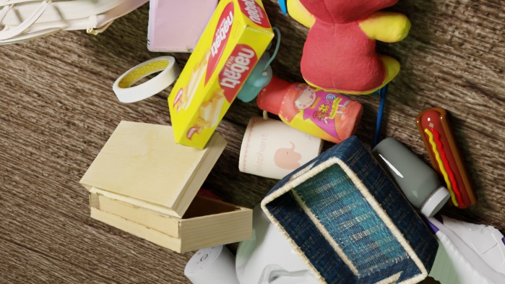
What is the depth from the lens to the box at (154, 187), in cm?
96.3
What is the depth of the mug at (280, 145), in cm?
91.3
